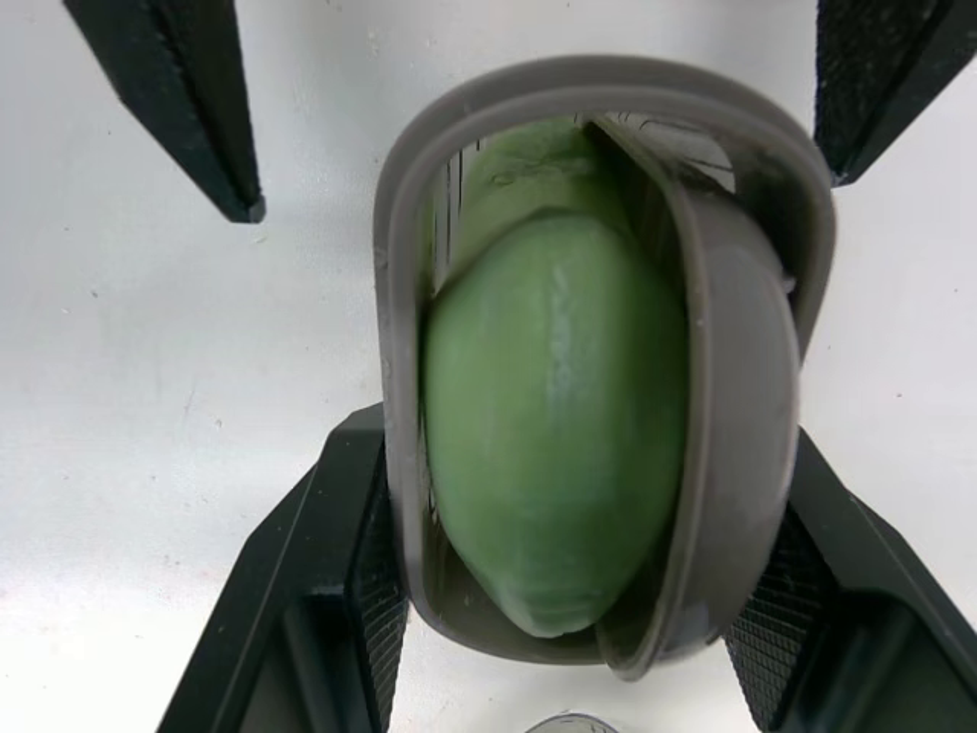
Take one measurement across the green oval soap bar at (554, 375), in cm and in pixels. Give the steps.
Real span ≈ 4.3 cm
Opposite edges: (554, 216), (554, 636)
Apparent span = 636 − 216 = 420 px
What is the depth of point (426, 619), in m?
0.071
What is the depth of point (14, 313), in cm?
10.8
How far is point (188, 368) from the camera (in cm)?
11.2
